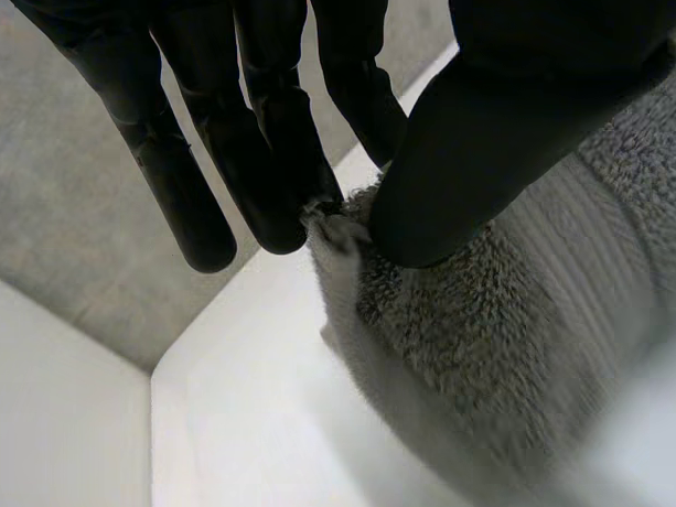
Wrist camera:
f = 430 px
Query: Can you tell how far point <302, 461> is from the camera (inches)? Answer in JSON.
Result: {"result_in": 13}
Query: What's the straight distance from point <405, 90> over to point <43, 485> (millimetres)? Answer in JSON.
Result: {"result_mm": 749}
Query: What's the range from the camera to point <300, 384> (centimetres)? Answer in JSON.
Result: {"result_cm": 38}
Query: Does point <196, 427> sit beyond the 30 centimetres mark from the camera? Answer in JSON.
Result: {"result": true}
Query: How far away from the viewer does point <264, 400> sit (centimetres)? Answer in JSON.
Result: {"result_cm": 41}
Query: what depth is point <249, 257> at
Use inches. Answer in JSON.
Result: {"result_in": 29}
